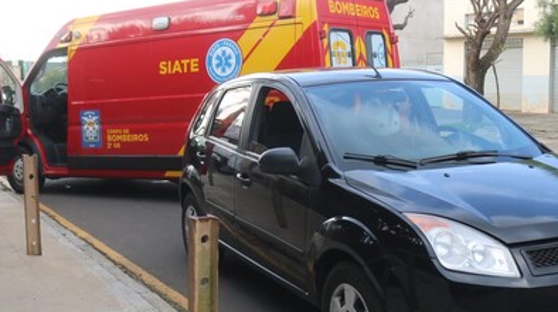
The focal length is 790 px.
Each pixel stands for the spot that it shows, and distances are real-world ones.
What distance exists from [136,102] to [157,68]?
61 cm

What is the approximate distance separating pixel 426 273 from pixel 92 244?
5.07 m

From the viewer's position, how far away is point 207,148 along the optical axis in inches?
250

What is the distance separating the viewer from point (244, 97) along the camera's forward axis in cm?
601

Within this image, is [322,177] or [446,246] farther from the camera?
[322,177]

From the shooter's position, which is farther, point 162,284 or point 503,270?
point 162,284

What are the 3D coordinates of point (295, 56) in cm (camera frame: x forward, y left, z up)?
(938, -19, 117)

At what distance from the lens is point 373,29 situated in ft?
33.5

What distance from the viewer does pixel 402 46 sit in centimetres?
4215

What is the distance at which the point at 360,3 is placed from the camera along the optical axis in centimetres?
1005

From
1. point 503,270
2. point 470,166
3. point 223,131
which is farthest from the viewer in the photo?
point 223,131

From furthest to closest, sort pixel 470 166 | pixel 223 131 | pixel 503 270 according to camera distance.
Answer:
pixel 223 131, pixel 470 166, pixel 503 270

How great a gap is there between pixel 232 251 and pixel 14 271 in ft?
6.46

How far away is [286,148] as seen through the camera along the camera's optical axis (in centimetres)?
480

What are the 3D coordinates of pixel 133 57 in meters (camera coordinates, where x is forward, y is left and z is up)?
(10.93, 1.98, 1.34)

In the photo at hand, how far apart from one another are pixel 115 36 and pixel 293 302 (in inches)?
253

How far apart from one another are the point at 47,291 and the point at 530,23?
26.3 metres

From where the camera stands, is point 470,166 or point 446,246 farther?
point 470,166

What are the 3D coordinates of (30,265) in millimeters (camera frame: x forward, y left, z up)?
(6799, 2124, -939)

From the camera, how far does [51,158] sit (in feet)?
39.5

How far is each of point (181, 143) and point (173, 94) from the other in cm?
66

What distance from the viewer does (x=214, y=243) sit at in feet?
11.8

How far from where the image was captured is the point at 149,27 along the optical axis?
1081 cm
